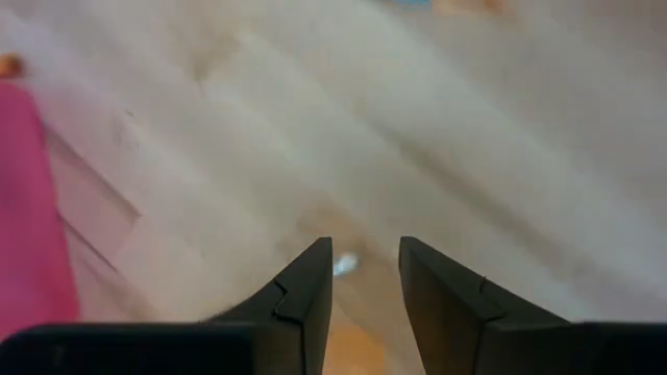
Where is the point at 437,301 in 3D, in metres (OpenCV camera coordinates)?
(0.023, 0.025, 0.076)

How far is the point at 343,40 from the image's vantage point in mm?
175

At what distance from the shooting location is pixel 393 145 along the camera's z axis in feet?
0.57

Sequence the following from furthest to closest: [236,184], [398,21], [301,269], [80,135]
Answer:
[80,135], [236,184], [398,21], [301,269]

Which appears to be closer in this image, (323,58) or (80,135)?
(323,58)

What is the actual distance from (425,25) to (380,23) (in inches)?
0.88

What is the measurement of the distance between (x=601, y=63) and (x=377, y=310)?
0.530 feet

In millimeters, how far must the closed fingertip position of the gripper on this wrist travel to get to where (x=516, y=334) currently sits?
62

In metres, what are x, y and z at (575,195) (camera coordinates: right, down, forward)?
(0.114, 0.002, 0.159)

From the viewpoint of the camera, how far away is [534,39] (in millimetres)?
157

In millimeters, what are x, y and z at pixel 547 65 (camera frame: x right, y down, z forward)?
(99, -59, 156)

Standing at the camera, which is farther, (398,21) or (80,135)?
(80,135)

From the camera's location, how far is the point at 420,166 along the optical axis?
0.17 meters

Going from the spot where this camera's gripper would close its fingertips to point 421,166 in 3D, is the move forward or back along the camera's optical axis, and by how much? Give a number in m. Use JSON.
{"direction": "forward", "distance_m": 0.064}

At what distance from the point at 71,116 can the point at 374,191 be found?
7.92 inches

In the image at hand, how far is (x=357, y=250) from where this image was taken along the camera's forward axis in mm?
185

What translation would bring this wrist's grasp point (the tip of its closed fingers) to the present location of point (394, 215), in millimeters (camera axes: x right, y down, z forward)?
(21, -6, 69)

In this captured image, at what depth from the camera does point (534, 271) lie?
0.17m

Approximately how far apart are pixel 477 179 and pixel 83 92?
242 millimetres

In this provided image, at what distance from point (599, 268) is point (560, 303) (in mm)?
25

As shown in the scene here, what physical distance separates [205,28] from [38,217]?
0.17 m

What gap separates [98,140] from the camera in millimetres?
213

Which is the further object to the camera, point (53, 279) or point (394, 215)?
point (53, 279)

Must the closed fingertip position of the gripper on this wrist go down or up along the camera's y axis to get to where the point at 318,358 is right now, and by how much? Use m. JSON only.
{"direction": "down", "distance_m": 0.020}

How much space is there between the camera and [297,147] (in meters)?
0.19

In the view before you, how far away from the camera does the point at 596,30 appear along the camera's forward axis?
0.15m

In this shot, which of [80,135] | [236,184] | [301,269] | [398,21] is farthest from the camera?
[80,135]
